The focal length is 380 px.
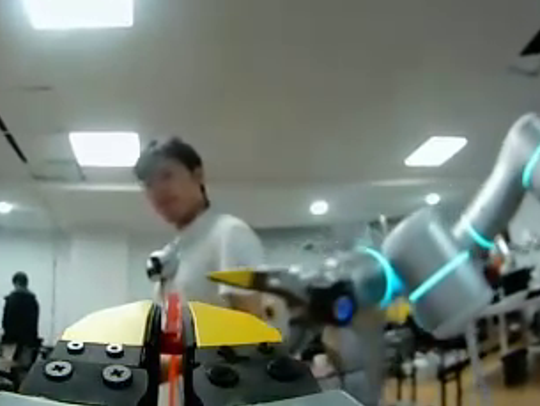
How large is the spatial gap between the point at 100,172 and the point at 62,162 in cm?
40.8

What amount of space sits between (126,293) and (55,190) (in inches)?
68.55

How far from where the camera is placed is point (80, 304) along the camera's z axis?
4.360m

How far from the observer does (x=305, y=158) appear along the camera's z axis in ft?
12.769

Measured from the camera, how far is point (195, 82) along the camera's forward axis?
2444 millimetres

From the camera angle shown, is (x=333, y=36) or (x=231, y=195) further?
(x=231, y=195)

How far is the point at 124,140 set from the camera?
2.956 m

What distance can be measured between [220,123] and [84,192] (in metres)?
1.741

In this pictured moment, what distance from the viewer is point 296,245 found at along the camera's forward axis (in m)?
5.465

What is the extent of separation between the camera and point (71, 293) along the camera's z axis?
4.358 metres

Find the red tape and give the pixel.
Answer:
(174, 327)

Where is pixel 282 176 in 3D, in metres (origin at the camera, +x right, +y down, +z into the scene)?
(0.141, -0.295, 4.249)

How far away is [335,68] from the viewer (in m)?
2.564

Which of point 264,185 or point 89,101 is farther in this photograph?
point 264,185

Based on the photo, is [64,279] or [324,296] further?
[64,279]

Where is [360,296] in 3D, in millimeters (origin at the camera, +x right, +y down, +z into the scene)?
(132, 135, 517)

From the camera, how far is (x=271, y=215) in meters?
5.054

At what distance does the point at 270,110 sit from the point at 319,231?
3.006 meters
